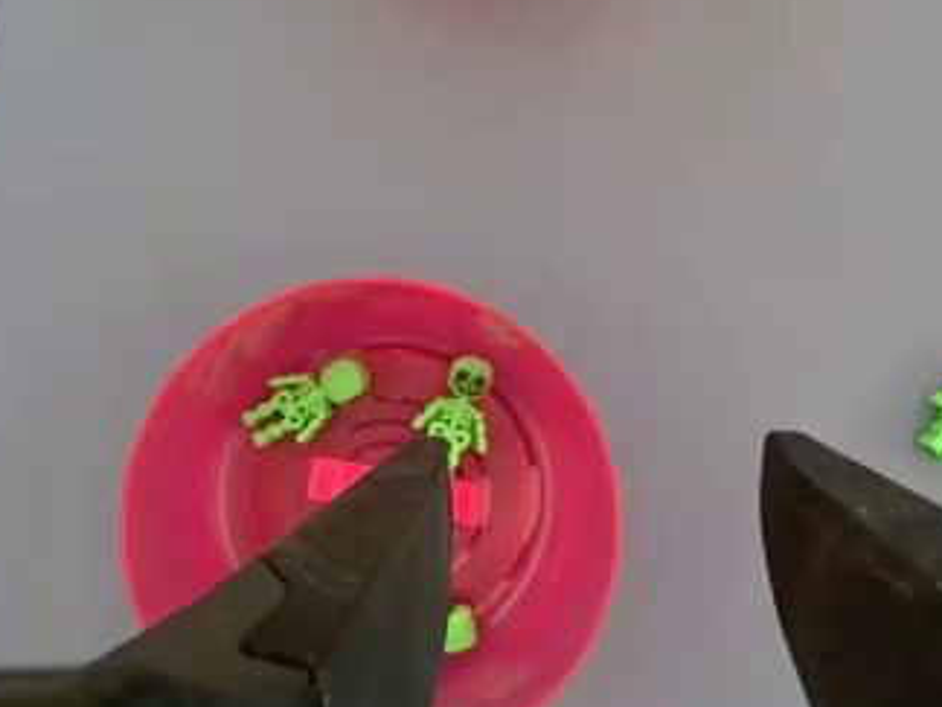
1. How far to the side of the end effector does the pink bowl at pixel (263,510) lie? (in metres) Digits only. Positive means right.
-0.080
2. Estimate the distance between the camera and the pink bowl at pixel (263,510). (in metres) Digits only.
0.261
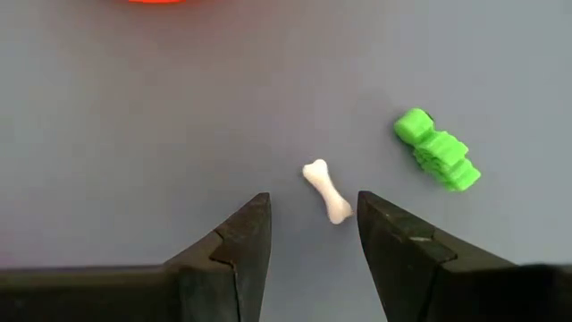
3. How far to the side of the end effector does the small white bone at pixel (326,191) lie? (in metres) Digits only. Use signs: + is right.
+0.005
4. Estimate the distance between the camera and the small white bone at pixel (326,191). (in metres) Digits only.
0.109
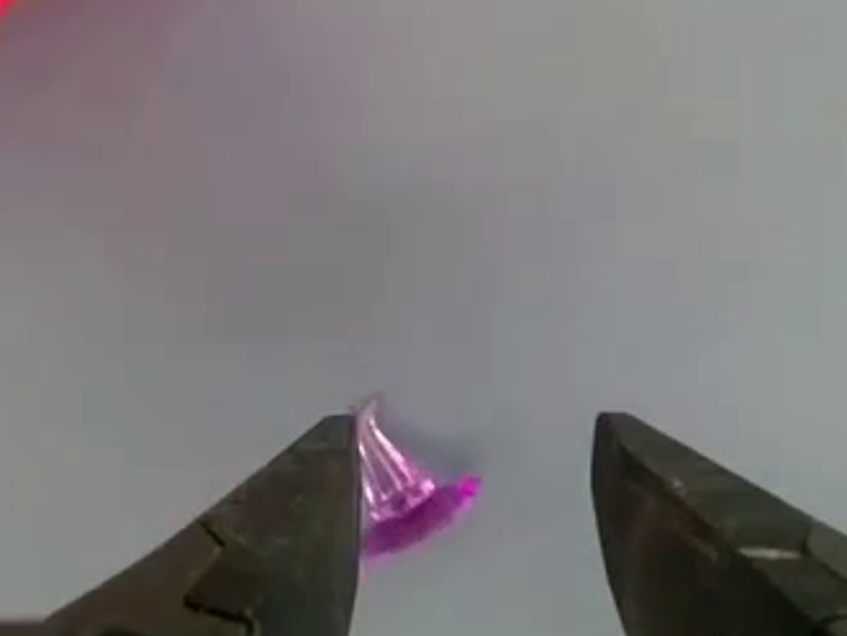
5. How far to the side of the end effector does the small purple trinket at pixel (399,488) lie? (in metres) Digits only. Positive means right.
-0.012
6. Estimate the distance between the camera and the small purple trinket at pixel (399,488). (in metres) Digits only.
0.139
